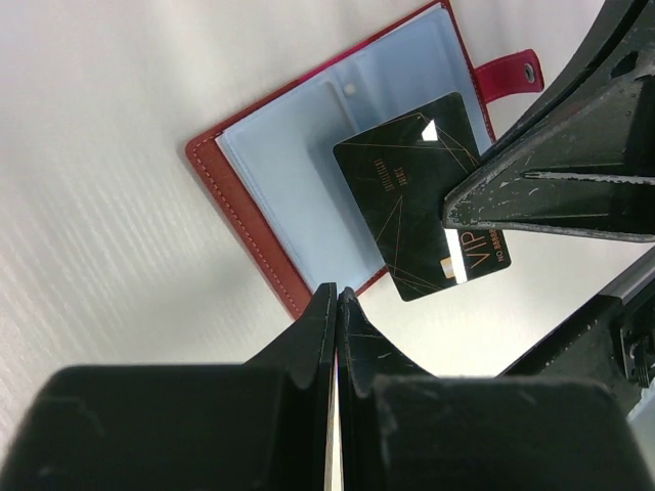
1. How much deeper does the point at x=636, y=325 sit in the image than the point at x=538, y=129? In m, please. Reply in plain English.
The camera's distance to the point at x=636, y=325 is greater than its distance to the point at x=538, y=129 by 0.188 m.
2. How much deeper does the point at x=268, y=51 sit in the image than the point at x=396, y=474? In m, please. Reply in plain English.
The camera's distance to the point at x=268, y=51 is greater than its distance to the point at x=396, y=474 by 0.141 m.
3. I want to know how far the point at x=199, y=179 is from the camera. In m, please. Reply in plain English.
The camera depth at the point at x=199, y=179 is 0.162 m.
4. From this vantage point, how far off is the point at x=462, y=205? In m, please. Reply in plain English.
The point at x=462, y=205 lies at roughly 0.164 m from the camera.
